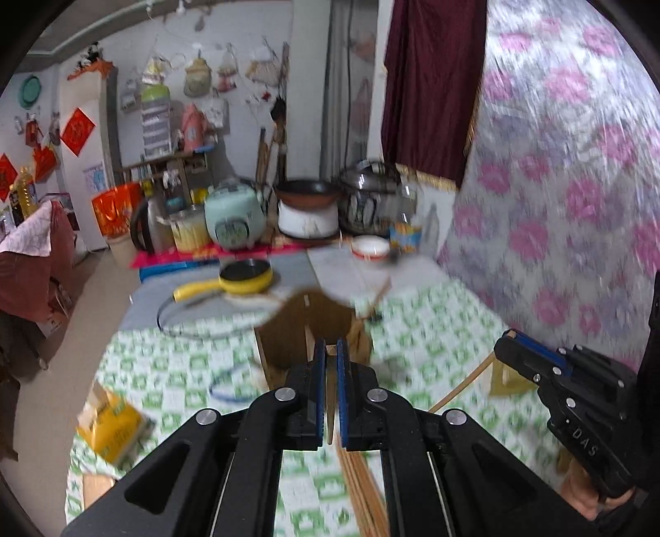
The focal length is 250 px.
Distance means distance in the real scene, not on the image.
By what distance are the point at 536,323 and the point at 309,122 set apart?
215.1 centimetres

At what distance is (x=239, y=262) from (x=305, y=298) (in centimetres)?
46.5

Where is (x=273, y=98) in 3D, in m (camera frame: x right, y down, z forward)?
(-0.513, -1.624, 1.781)

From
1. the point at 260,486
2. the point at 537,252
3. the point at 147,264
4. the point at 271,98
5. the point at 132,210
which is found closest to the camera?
the point at 260,486

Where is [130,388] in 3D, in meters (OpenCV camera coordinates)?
(-0.396, 0.210, 0.350)

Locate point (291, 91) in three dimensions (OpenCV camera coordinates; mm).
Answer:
(-333, -1574, 1657)

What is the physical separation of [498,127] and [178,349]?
0.941 metres

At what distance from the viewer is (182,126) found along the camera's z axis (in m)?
1.421

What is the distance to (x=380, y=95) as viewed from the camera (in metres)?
0.991

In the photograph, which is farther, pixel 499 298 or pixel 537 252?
pixel 499 298

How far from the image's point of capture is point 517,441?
27.6 cm

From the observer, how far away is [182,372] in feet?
1.337

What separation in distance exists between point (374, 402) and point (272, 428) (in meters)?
0.034

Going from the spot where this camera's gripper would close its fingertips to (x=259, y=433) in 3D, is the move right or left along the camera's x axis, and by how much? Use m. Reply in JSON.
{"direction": "left", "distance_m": 0.020}

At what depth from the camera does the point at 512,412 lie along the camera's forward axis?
0.326 meters

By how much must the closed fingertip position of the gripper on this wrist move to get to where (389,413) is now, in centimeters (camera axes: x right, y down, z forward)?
(1.9, 0.7, -6.0)

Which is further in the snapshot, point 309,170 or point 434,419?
point 309,170

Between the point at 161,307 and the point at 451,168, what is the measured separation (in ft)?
2.954

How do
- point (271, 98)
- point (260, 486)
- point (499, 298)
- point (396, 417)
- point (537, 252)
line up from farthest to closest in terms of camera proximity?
point (271, 98)
point (499, 298)
point (537, 252)
point (396, 417)
point (260, 486)

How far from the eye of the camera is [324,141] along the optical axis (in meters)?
2.062

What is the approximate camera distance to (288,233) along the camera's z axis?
2.924ft

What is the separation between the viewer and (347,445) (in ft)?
0.215

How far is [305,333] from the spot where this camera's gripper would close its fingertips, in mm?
220

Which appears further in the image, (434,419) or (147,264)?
(147,264)

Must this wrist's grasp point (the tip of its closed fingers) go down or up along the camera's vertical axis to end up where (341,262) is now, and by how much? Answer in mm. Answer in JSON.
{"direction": "up", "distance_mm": 94}

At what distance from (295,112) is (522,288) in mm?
2079

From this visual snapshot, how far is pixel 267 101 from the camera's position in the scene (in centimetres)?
178.9
